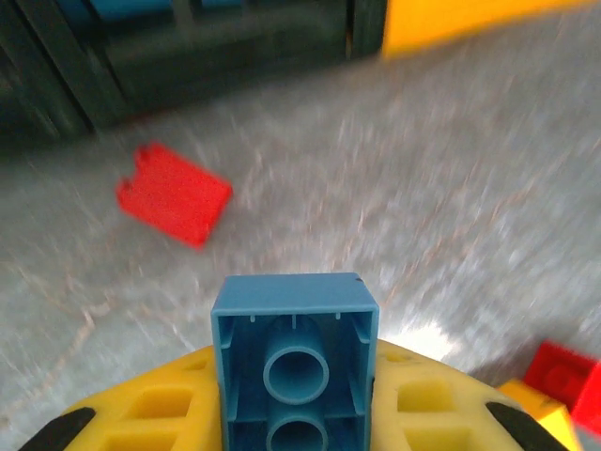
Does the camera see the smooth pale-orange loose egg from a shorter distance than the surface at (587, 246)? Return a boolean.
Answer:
I can't see the smooth pale-orange loose egg here.
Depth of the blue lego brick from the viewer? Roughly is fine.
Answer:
75 millimeters
